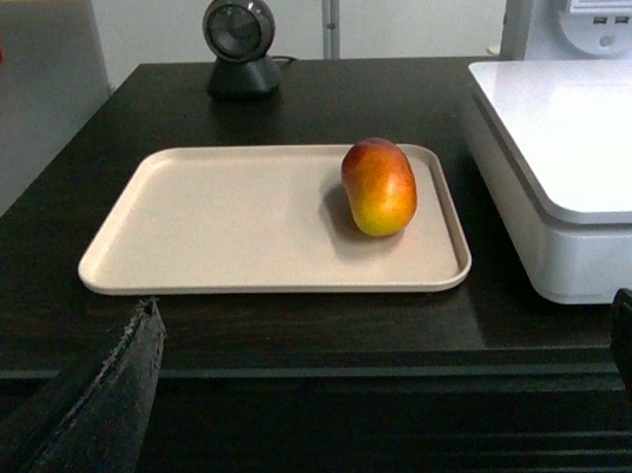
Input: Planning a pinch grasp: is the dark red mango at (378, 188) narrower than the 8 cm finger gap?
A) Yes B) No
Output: A) Yes
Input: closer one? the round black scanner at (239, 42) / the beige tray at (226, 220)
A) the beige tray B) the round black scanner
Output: A) the beige tray
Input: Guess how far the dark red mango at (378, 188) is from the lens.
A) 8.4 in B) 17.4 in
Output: B) 17.4 in
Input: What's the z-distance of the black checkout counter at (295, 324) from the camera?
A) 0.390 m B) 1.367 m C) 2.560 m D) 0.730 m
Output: A) 0.390 m
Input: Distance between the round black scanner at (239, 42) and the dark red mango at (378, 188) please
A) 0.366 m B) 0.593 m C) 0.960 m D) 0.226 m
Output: A) 0.366 m
